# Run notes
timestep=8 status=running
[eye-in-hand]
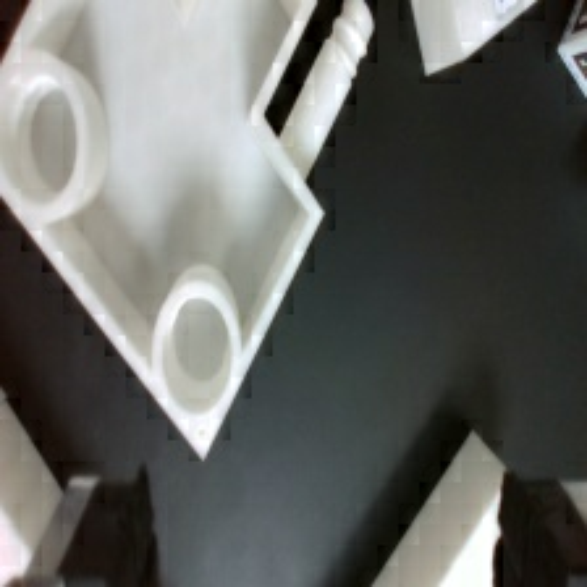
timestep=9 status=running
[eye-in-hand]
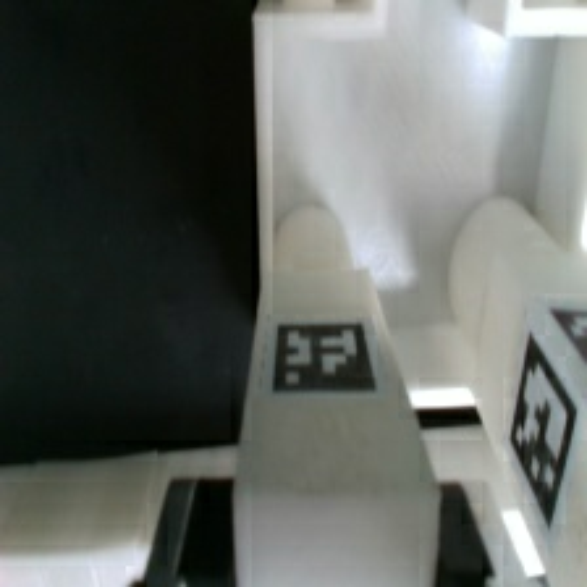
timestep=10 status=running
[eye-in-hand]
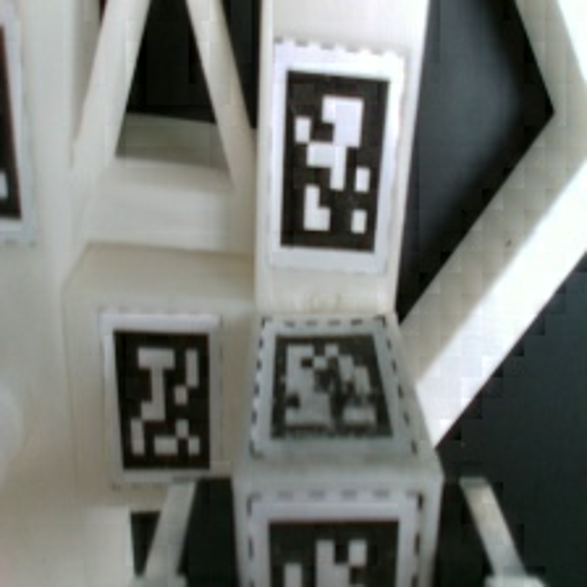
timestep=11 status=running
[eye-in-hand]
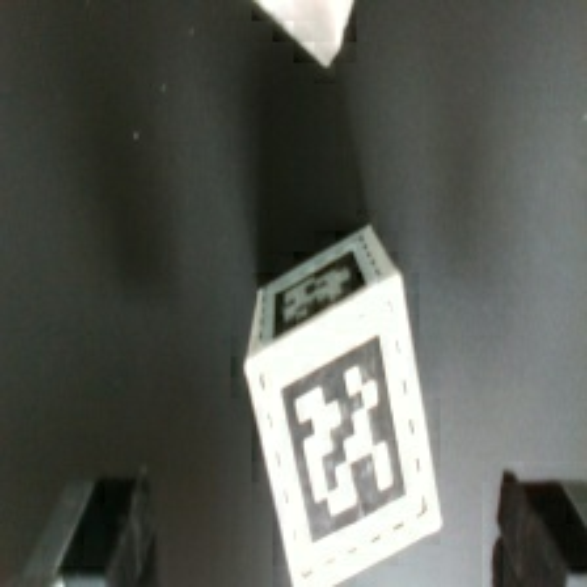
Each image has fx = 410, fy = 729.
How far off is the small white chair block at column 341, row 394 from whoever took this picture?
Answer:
about 7.7 centimetres
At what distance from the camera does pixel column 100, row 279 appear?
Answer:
about 10.3 centimetres
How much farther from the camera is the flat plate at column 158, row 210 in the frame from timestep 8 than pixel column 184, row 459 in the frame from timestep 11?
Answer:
6.3 centimetres
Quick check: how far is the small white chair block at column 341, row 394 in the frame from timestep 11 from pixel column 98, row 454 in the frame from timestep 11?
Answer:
about 7.0 centimetres
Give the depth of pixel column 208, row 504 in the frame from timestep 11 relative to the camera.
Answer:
about 11.2 centimetres
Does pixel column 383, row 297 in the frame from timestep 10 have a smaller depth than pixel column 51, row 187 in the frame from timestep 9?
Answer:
yes
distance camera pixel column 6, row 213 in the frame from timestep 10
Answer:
about 10.2 centimetres
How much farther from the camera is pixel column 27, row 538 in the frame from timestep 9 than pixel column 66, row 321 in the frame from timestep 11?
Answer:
4.9 centimetres
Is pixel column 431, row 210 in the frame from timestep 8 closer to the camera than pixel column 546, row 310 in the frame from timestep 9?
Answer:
no
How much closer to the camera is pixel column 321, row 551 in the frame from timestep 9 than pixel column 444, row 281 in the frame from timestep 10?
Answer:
12.1 centimetres
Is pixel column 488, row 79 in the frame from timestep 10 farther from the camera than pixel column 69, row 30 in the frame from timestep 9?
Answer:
yes
